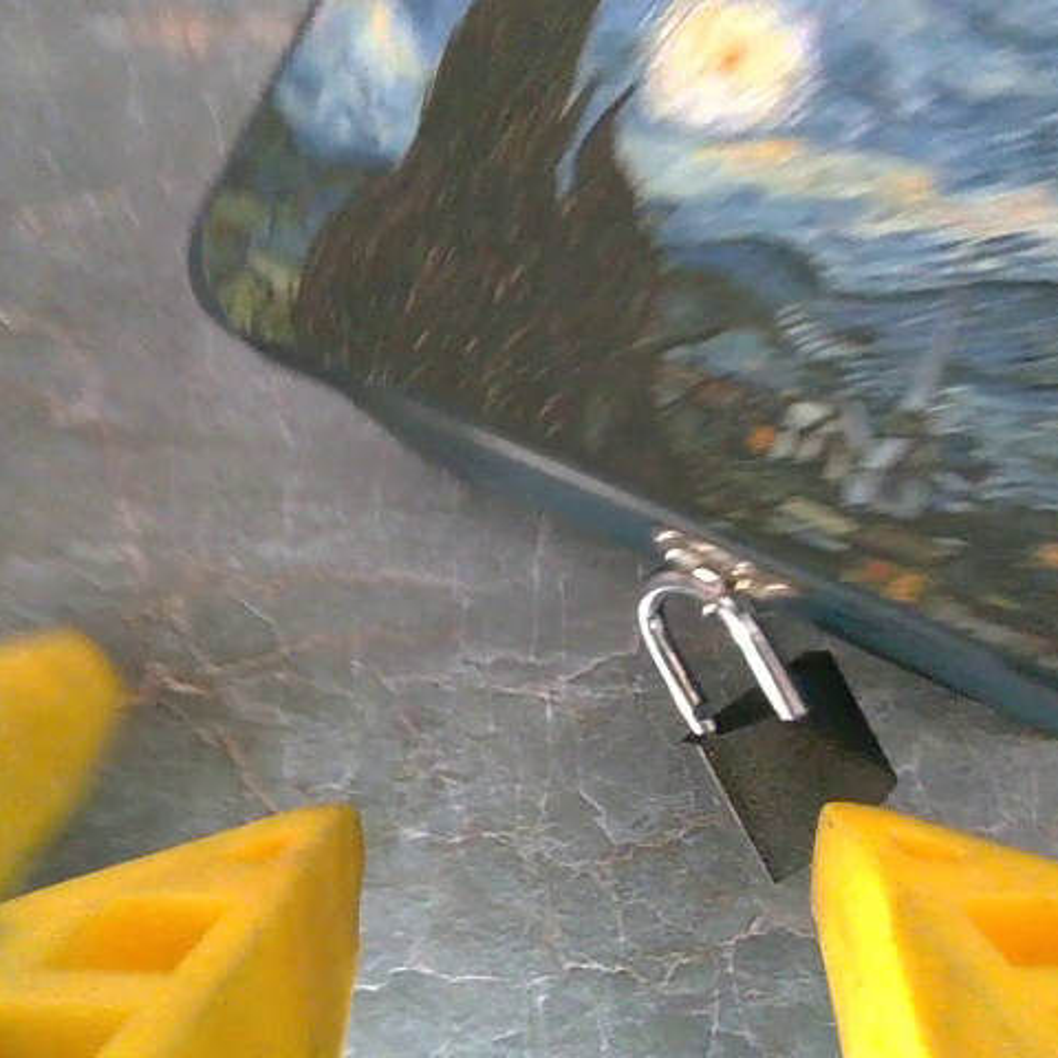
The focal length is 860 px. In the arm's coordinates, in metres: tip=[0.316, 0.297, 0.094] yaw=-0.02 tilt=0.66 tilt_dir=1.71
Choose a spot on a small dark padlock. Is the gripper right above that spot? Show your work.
Small dark padlock: at (794, 763)
Where the gripper would land: (643, 778)
Error right in the picture: about 0.028 m
Error up in the picture: about 0.004 m
Picture right, in the arm's axes = (cos(yaw), sin(yaw)) = (cos(-0.02), sin(-0.02)) = (1.000, -0.020)
Picture up, in the arm's axes = (-sin(yaw), cos(yaw)) = (0.020, 1.000)
Move = error right * picture right + error up * picture up = 0.028 * (1.000, -0.020) + 0.004 * (0.020, 1.000) = (0.028, 0.003) m
New position = tip + move = (0.316, 0.297) + (0.028, 0.003) = (0.344, 0.300) m
Length of the move = sqrt(0.028^2 + 0.003^2) = 0.028 m
Lined up (within 0.02 m)? 0.028 >= 0.02, so no
